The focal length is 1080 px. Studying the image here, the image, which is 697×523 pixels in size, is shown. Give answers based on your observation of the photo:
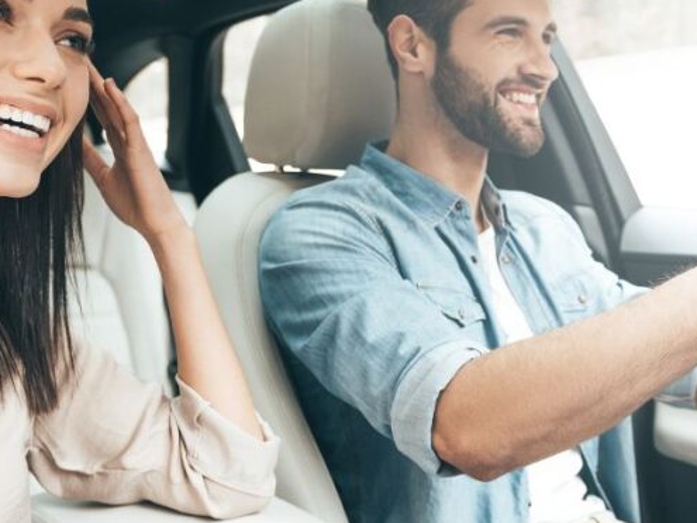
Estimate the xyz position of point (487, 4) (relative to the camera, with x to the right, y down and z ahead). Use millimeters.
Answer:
(171, -314, 1313)

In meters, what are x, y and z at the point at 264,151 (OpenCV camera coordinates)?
(-0.11, -0.15, 1.45)

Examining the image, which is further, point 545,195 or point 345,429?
point 545,195

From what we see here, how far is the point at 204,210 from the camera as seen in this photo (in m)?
1.38

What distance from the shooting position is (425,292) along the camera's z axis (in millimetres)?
1199

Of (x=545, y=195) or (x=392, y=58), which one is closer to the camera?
(x=392, y=58)

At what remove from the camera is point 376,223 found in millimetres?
1241

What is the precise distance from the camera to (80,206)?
3.78 feet

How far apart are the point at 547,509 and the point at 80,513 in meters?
0.52

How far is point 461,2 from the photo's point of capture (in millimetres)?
1305

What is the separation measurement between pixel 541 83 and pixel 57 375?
71 centimetres

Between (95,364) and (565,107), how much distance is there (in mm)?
961

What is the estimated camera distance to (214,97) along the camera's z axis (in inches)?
93.2

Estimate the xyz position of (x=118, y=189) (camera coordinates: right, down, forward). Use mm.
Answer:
(-256, -80, 1217)

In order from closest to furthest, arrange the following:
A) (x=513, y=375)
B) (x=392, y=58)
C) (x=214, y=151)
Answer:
(x=513, y=375), (x=392, y=58), (x=214, y=151)

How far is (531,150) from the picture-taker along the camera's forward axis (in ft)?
4.51

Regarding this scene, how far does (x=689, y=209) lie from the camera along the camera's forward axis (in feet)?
5.46

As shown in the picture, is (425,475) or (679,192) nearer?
(425,475)

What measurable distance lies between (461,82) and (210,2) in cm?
96

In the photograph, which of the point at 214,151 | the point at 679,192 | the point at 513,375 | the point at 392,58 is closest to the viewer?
the point at 513,375

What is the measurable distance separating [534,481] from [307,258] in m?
0.37

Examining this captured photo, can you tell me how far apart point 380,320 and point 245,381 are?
20cm

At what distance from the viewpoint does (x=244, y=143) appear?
59.4 inches
